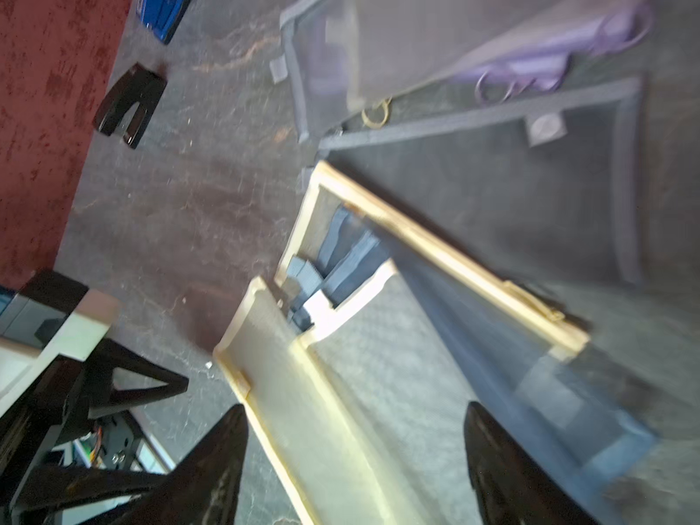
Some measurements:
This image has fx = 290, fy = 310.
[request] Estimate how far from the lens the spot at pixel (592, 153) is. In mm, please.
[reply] Roughly 187 millimeters.
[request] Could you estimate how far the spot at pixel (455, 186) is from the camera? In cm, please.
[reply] Roughly 22.4 centimeters.
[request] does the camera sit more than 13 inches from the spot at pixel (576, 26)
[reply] No.
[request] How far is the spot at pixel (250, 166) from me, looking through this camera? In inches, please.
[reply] Roughly 12.6 inches.
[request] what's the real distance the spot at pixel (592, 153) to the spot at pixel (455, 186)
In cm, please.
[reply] Roughly 8.4 centimeters.
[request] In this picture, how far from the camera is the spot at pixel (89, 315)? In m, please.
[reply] Roughly 0.177 meters.
